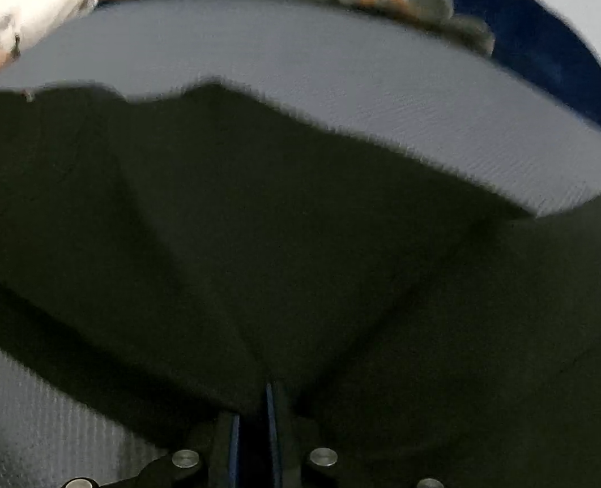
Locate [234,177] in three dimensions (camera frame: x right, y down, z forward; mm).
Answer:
(-36, -38, 194)

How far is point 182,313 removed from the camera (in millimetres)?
143

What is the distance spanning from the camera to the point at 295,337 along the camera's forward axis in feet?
0.47

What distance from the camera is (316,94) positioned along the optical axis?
10.95 inches

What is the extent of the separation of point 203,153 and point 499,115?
28.3 cm

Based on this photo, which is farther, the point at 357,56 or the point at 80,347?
the point at 357,56

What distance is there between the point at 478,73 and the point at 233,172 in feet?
1.10

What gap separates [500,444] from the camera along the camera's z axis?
12.1 centimetres

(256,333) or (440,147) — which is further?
(440,147)

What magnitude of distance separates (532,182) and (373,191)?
0.16 metres

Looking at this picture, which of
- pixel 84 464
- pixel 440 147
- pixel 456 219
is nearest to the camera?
pixel 84 464

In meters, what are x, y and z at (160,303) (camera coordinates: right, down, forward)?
(-0.062, 0.025, 0.146)

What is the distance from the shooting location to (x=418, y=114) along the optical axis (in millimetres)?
273

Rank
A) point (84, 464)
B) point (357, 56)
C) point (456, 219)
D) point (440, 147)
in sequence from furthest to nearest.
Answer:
point (357, 56)
point (440, 147)
point (456, 219)
point (84, 464)

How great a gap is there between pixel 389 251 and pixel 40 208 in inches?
8.13

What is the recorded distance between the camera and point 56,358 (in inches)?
5.38

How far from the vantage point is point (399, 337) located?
0.471ft

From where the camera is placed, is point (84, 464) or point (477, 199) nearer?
point (84, 464)

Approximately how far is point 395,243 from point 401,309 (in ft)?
0.12

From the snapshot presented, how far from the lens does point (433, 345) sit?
13.9cm

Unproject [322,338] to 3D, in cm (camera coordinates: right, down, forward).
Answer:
(0.9, 3.9, 14.2)

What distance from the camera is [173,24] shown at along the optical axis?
1.237 feet

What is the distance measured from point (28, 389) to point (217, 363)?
0.11 m
